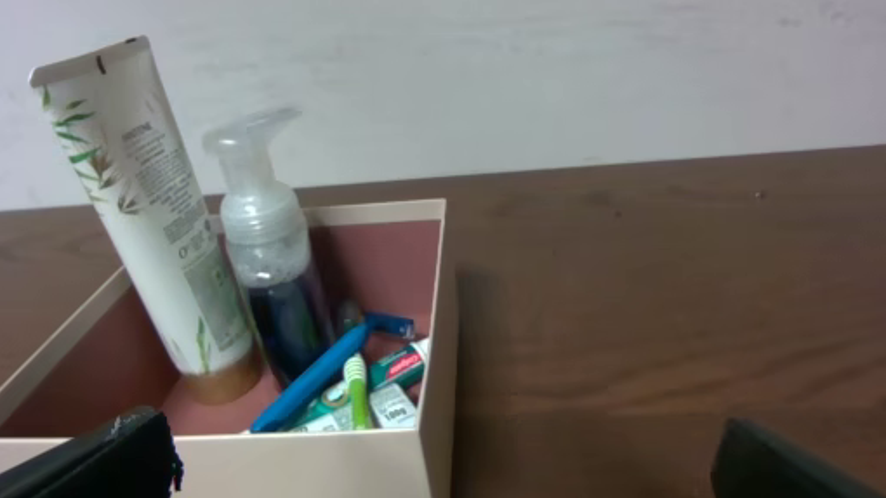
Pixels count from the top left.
the white bottle located at (x=261, y=212) fingertip range: 22.2cm
